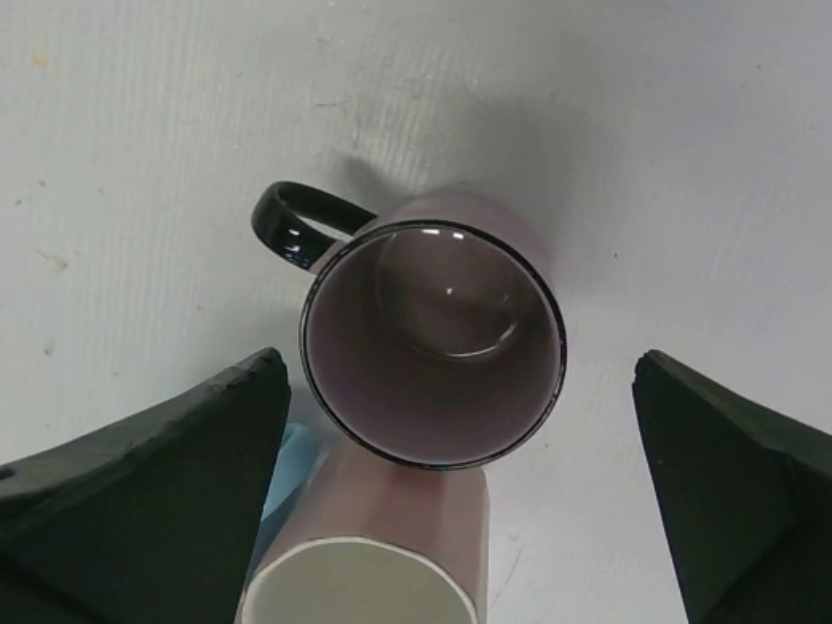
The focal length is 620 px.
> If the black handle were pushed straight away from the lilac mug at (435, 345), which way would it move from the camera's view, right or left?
left
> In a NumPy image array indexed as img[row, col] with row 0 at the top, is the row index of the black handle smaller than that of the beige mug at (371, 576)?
yes
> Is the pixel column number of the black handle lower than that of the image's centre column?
yes
